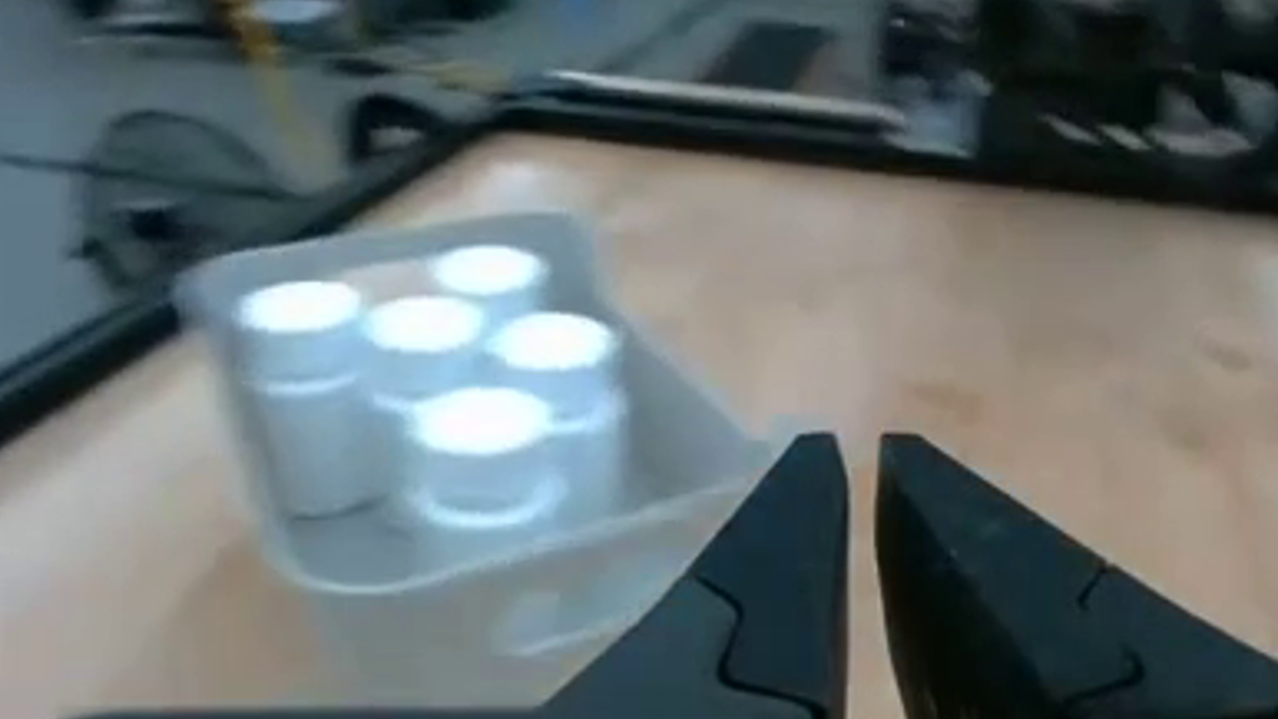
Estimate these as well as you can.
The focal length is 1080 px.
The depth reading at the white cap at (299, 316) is 0.339 m.
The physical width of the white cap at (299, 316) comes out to 0.034 m.
